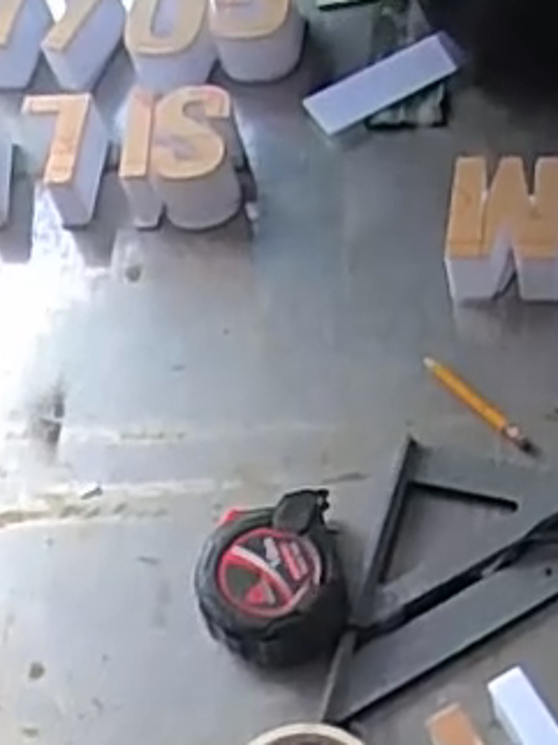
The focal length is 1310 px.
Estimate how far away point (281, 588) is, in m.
0.69
